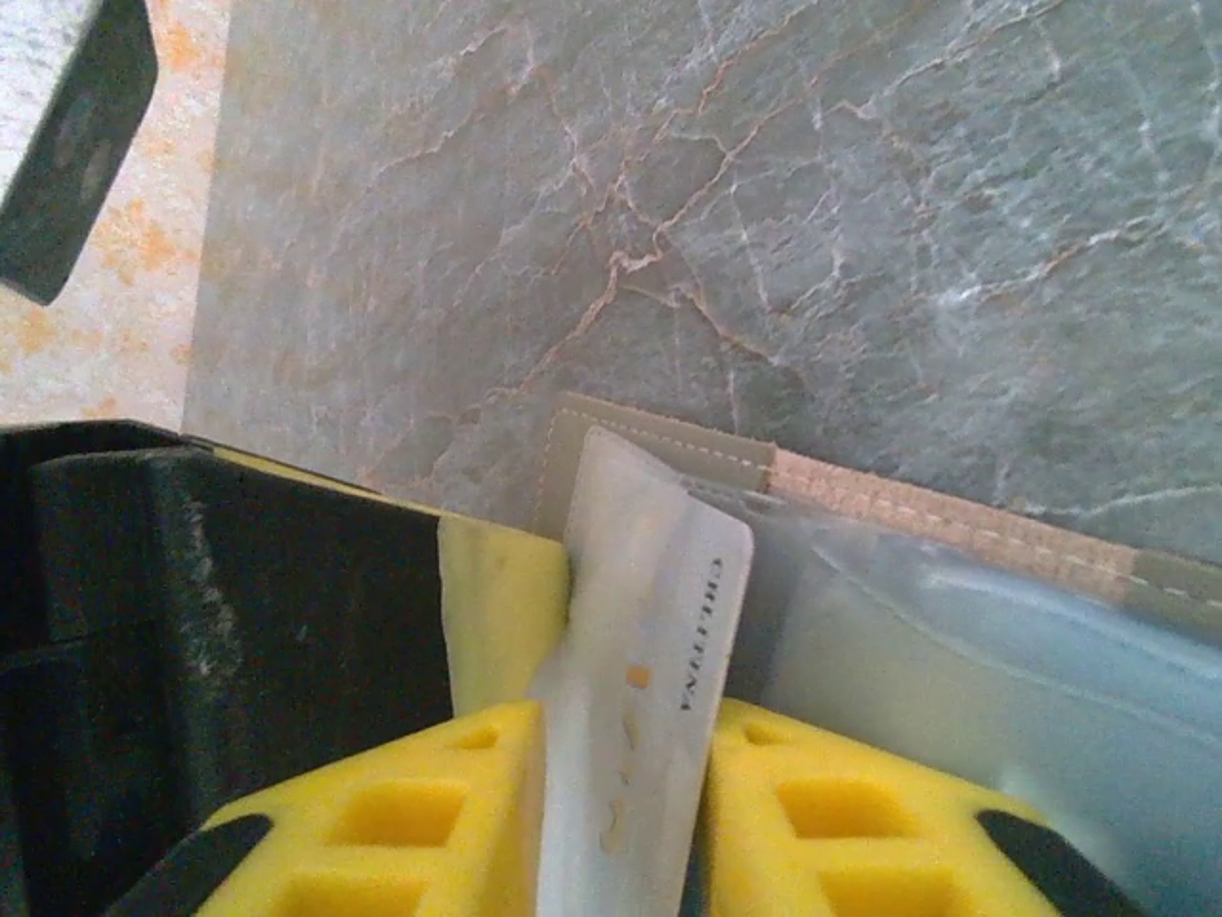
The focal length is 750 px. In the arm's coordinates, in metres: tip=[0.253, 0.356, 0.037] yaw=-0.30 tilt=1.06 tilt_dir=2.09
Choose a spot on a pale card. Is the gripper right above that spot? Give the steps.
Pale card: pixel (646, 612)
Where the gripper would land: (633, 731)
Gap right in the image ~ 0.000 m
Gap up in the image ~ 0.015 m
Image right, in the arm's axes = (cos(yaw), sin(yaw)) = (cos(-0.30), sin(-0.30)) = (0.955, -0.296)
Image up, in the arm's axes = (-sin(yaw), cos(yaw)) = (0.296, 0.955)
Move = gap right * image right + gap up * image up = 0.000 * (0.955, -0.296) + 0.015 * (0.296, 0.955) = (0.004, 0.014) m
New position = tip + move = (0.253, 0.356) + (0.004, 0.014) = (0.257, 0.370) m
Length of the move = sqrt(0.004**2 + 0.014**2) = 0.015 m
Lined up (within 0.02 m)? 0.015 < 0.02, so yes
